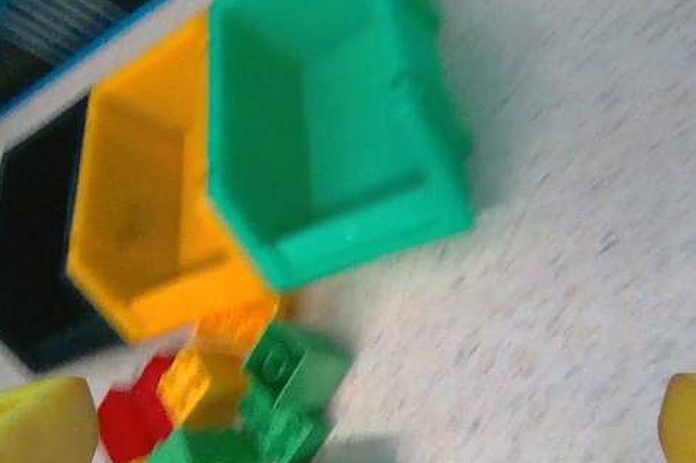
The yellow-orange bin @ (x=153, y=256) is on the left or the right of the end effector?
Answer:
Left.
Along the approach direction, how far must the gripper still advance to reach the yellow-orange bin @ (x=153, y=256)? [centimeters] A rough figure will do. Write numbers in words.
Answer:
Twenty-six centimetres.
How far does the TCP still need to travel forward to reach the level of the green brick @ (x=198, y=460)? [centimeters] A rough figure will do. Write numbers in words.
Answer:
Twelve centimetres.
